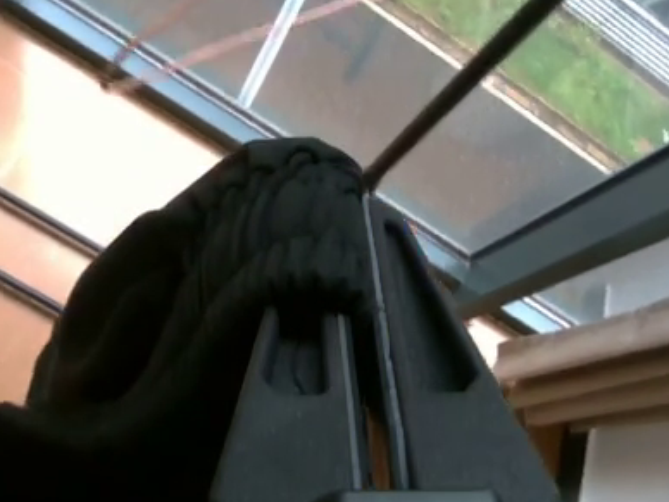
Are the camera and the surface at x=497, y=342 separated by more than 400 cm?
Nope
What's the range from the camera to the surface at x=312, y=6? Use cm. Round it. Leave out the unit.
116
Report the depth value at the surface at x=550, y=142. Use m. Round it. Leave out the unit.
1.24
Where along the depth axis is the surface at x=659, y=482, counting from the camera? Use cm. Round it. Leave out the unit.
133
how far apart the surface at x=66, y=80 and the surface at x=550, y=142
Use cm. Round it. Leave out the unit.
117
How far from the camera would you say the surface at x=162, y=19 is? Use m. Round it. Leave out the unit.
1.32
